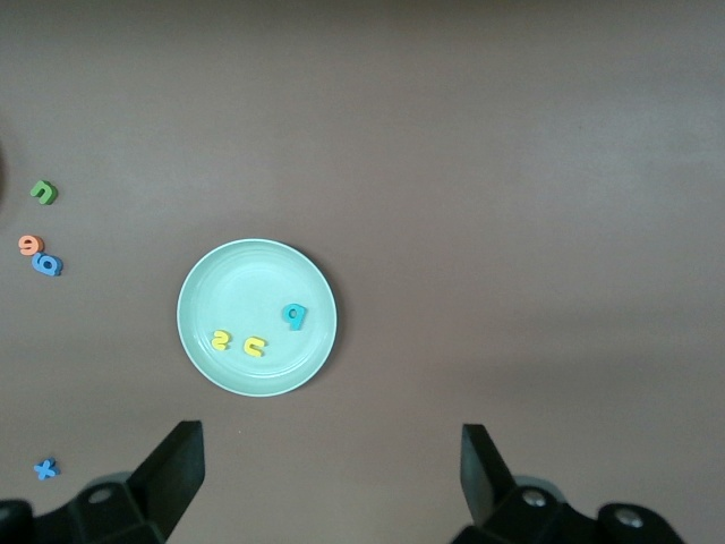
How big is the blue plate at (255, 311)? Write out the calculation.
Actual size ≈ 19.8 cm
Opposite edges: (177, 317), (335, 317)
Size in the image = 335 - 177 = 158 px
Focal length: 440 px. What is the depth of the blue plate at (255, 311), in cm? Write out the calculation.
Depth = focal length * actual size / size in the image = 440 * 19.8 / 158 = 55.1 cm
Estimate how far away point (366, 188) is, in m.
0.544
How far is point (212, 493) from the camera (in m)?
0.592
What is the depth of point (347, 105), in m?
0.534
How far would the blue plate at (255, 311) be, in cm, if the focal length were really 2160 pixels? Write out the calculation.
Depth = focal length * actual size / size in the image = 2160 * 19.8 / 158 = 270.7 cm
